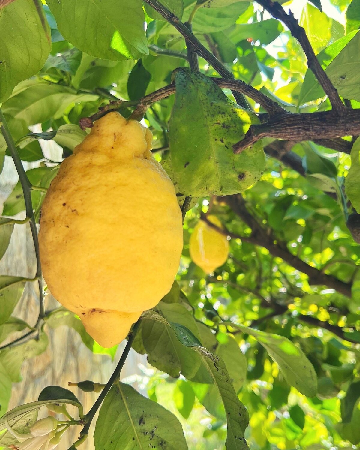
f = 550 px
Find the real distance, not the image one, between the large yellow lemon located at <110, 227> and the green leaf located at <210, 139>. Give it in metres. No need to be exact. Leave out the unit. 0.08
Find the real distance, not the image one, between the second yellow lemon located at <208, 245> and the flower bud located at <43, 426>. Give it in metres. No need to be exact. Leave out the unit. 0.42
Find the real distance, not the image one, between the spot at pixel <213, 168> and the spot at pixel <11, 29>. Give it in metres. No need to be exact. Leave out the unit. 0.15
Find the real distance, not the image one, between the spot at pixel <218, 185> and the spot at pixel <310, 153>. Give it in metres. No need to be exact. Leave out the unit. 0.21
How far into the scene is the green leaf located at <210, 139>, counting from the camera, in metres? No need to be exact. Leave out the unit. 0.31
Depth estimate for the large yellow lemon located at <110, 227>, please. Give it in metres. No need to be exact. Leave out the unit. 0.31
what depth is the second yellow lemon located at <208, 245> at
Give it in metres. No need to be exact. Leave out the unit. 0.73
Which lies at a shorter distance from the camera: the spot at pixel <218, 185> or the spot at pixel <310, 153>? spot at pixel <218, 185>
